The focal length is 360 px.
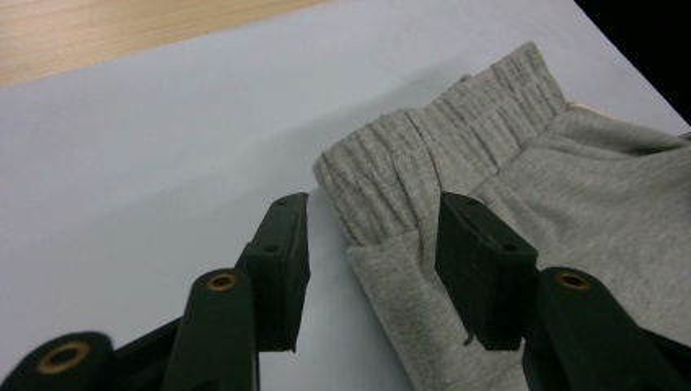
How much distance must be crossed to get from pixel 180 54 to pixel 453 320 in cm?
20.4

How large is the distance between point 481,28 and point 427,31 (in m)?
0.052

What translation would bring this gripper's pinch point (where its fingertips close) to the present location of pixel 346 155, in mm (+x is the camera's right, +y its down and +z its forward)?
(-9, -28, 68)

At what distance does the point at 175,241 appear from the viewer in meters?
0.159

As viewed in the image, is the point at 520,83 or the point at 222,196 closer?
the point at 222,196

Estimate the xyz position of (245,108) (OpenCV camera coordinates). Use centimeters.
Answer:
(-5.6, -4.9, 19.6)

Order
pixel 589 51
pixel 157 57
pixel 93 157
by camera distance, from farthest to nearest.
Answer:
pixel 589 51, pixel 157 57, pixel 93 157

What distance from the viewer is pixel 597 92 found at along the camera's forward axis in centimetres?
28.6

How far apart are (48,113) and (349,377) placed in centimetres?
18.7

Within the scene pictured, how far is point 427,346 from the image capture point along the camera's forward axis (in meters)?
0.161

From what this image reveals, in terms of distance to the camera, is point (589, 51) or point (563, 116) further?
point (589, 51)

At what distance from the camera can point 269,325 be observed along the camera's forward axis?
74mm

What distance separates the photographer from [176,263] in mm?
156

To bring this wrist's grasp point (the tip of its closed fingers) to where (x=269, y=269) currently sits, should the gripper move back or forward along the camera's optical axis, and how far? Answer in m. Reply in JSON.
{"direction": "back", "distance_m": 0.042}

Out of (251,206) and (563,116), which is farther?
(563,116)

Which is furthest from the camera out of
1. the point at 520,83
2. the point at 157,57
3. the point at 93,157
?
the point at 520,83

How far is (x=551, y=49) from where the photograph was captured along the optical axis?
293mm

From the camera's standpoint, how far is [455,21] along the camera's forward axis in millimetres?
275

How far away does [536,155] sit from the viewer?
0.755 feet

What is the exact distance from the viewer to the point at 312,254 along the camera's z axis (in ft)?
0.568

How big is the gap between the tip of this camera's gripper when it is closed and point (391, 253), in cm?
6.5

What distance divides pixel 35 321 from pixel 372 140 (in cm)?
16.2

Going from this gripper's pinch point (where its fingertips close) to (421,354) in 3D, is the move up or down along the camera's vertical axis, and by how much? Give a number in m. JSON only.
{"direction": "down", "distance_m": 0.064}

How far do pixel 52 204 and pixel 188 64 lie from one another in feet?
0.322

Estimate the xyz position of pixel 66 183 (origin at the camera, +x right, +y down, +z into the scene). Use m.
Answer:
(-0.125, -0.006, 0.157)

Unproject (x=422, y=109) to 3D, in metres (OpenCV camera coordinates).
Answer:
(0.046, -0.052, 0.212)

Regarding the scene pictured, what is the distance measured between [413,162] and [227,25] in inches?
6.36
